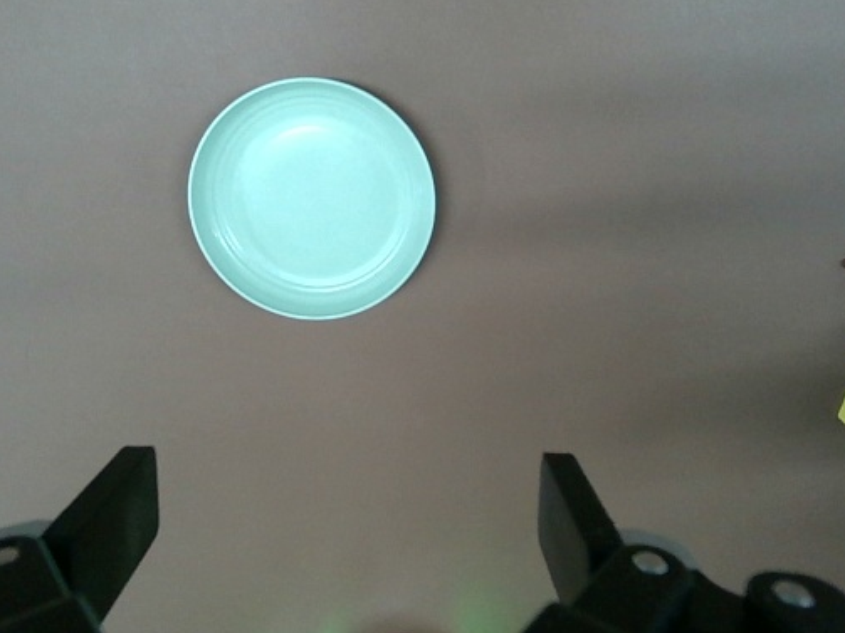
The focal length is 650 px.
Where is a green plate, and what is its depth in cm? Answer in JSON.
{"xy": [311, 198], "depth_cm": 54.4}
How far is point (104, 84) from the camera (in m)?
0.528
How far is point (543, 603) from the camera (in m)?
0.662
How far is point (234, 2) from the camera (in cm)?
50.8
